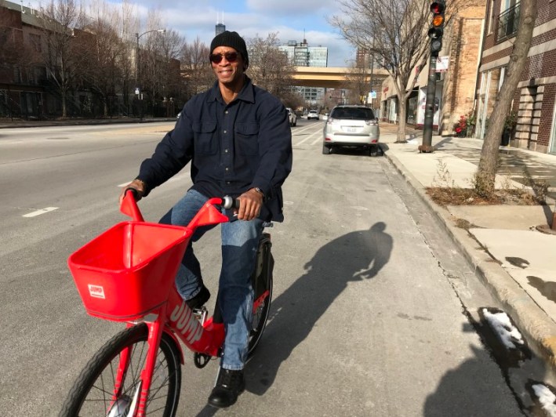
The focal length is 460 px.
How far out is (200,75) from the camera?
65.7 meters

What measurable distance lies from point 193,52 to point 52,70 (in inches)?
1084

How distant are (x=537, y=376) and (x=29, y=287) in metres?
4.06

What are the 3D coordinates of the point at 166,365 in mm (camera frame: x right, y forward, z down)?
(-530, 2181, 749)

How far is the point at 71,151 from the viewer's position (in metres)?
14.8

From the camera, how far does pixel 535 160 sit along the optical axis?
1394cm

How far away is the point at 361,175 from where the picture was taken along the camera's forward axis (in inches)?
459

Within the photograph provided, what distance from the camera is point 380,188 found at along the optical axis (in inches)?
387

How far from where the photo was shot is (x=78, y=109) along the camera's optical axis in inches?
2033

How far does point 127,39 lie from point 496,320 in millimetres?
57554

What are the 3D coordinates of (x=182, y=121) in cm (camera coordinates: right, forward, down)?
(-57, 273, -52)

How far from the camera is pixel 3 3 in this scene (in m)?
40.3

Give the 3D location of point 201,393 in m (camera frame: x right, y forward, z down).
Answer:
(-0.44, 2.68, 1.08)

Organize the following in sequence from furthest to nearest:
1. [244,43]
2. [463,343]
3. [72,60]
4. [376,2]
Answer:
[72,60] > [376,2] > [463,343] > [244,43]

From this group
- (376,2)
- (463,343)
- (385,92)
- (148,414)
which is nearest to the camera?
(148,414)

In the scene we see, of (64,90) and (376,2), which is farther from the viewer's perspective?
(64,90)

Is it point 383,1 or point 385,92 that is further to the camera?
point 385,92

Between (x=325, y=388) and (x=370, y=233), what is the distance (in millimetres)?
3635

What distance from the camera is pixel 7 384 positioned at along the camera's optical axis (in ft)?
8.83

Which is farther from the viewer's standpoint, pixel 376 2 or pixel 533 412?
pixel 376 2

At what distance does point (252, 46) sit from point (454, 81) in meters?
38.1

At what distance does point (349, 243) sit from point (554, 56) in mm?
14035

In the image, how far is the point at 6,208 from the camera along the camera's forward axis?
22.7ft
